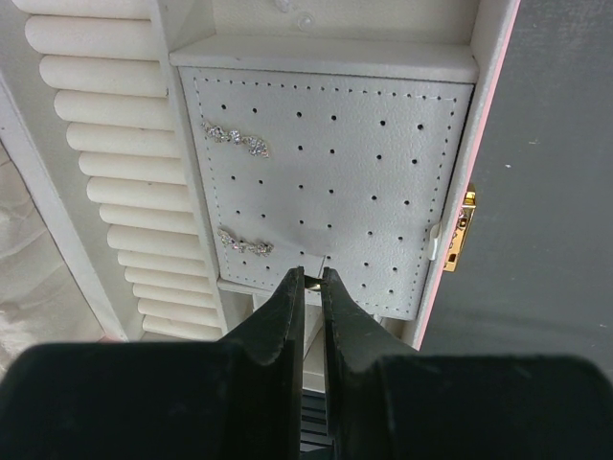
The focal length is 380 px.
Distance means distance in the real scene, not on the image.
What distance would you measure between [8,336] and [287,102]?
175 mm

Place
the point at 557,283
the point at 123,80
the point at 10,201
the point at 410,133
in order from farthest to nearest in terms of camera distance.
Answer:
1. the point at 557,283
2. the point at 10,201
3. the point at 123,80
4. the point at 410,133

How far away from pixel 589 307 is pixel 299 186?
0.722ft

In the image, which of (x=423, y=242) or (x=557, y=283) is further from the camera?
(x=557, y=283)

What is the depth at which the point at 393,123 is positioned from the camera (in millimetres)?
120

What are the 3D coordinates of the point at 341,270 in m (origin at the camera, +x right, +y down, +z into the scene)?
(0.013, 0.017, 0.163)

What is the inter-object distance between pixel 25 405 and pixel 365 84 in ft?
0.364

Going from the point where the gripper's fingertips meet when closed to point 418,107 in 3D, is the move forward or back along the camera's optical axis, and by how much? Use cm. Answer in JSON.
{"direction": "back", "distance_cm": 3.4}

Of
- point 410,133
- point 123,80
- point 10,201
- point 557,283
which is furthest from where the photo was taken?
point 557,283

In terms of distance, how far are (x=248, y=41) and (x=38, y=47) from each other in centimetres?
8.1

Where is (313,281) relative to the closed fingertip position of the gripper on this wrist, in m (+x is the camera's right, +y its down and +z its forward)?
(0.000, -0.002, -0.021)

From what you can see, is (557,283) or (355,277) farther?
(557,283)

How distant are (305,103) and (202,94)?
3.7 cm

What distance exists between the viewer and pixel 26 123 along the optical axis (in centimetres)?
14.7

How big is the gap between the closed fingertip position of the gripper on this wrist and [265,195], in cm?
3.8

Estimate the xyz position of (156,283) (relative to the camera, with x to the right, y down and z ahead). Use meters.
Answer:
(-0.087, 0.029, 0.209)

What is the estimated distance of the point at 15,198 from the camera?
0.166 m

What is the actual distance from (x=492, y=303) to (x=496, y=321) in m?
0.019

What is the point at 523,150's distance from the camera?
19.2 cm

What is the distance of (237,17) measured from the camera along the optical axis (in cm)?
14.2

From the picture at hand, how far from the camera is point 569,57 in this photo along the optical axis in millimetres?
164

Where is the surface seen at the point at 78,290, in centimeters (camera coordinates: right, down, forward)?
(-13.4, 3.4, 21.2)

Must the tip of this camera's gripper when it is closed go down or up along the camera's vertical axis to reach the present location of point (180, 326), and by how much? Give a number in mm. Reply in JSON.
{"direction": "down", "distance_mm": 39}

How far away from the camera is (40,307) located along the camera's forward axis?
18.9 cm

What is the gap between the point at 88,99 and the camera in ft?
0.492

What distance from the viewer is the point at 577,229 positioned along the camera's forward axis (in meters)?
0.212

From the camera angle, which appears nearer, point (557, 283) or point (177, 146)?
point (177, 146)
